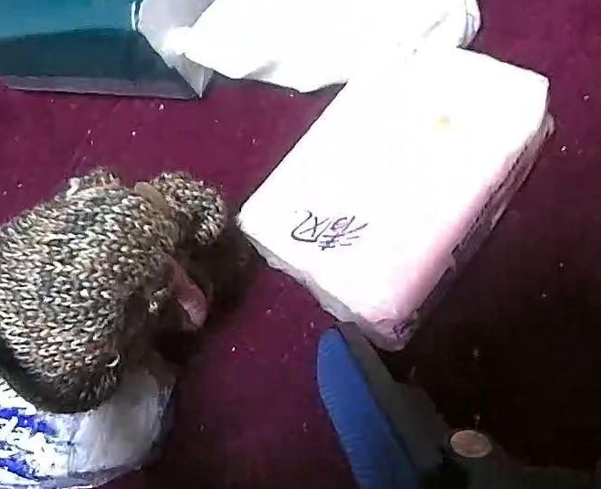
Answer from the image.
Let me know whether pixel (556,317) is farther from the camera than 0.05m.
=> yes
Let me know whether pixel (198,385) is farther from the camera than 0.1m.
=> yes
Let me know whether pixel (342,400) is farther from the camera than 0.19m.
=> no
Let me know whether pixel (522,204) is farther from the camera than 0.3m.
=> no
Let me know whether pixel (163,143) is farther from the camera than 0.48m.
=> no
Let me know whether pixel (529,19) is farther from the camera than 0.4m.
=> no
